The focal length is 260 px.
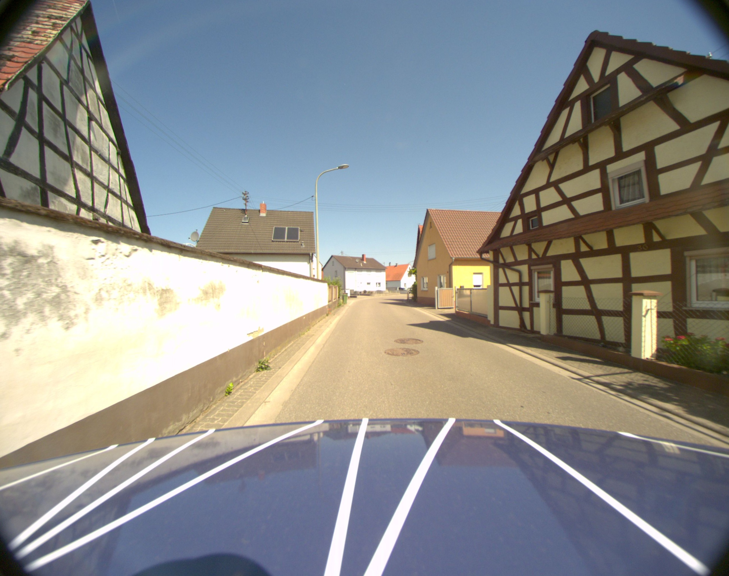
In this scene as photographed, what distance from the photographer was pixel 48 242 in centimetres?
153

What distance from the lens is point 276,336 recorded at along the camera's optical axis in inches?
226

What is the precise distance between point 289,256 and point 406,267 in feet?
186

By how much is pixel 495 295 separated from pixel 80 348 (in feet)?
33.4

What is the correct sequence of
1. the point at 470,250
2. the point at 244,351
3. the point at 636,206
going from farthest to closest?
1. the point at 470,250
2. the point at 636,206
3. the point at 244,351

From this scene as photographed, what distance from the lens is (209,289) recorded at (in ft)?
10.6

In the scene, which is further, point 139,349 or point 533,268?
point 533,268

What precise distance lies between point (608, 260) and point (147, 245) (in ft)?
53.0

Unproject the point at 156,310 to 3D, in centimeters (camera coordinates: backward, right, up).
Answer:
(-238, -195, -18)

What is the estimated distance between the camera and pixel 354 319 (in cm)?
1329

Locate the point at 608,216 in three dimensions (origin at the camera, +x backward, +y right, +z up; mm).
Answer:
(-5990, 5667, 1739)

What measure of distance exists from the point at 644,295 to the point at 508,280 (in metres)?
3.50

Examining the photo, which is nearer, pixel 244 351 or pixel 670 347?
pixel 244 351

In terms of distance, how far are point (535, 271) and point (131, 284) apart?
9.14m

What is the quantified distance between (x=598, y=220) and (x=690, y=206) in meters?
1.50

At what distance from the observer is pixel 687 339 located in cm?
487

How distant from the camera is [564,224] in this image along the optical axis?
6.87 m

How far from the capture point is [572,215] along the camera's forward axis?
672 centimetres

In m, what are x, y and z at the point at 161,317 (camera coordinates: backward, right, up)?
(-2.44, -1.94, -0.25)

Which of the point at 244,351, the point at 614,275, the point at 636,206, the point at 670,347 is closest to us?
the point at 244,351

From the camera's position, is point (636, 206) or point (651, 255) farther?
point (636, 206)

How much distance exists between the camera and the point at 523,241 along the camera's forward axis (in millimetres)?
8178

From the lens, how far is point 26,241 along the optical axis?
4.67ft
